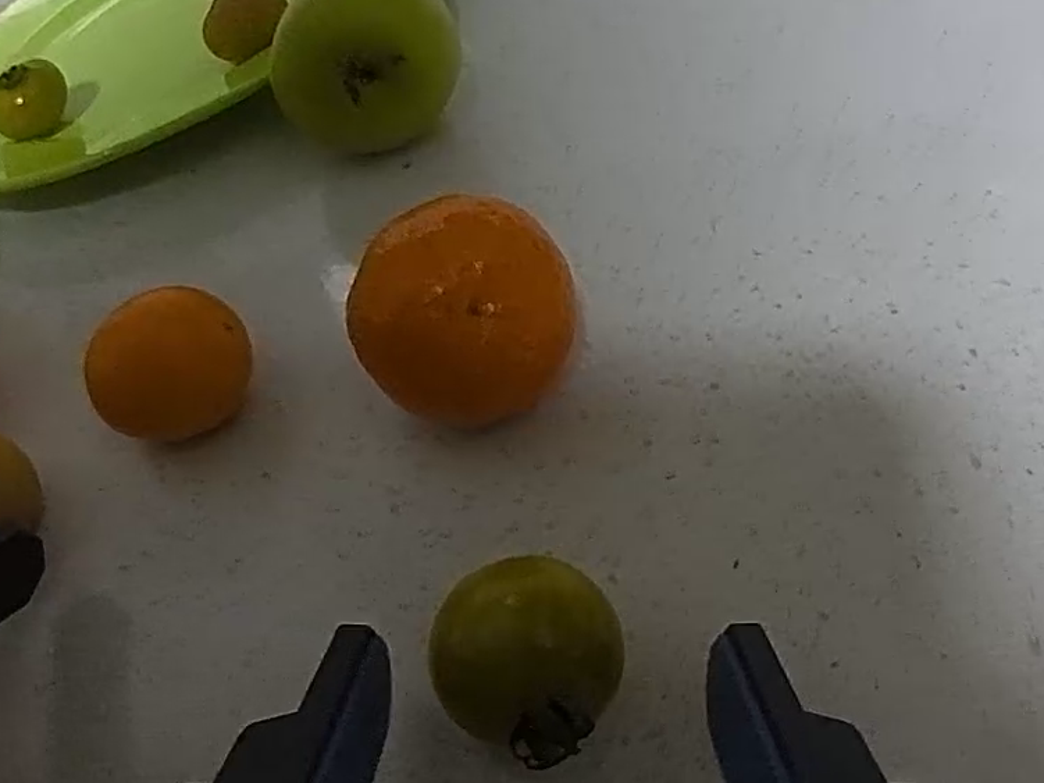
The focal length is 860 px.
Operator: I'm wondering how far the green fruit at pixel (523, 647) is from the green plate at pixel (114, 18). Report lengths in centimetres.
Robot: 33 centimetres
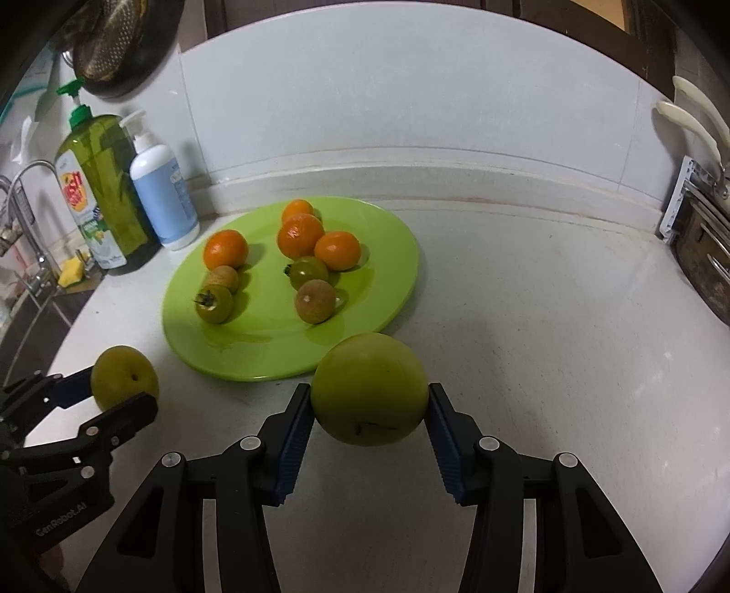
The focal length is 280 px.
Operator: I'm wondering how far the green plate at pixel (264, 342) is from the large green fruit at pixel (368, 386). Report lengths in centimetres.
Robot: 10 centimetres
